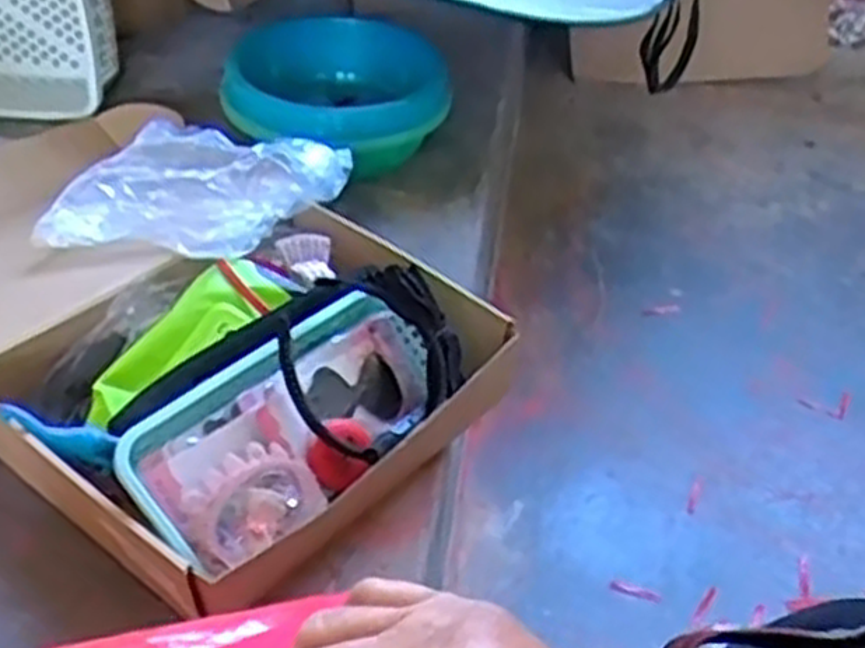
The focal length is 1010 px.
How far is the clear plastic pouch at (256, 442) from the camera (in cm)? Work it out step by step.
Edge pixels: (144, 517), (422, 339)
Real span ≈ 24.1 cm
Span in pixels = √((422 − 144)² + (517 − 339)²) = 330 px
Depth = focal length × real span ÷ span in pixels = 1010 × 24.1 ÷ 330 = 73.8 cm
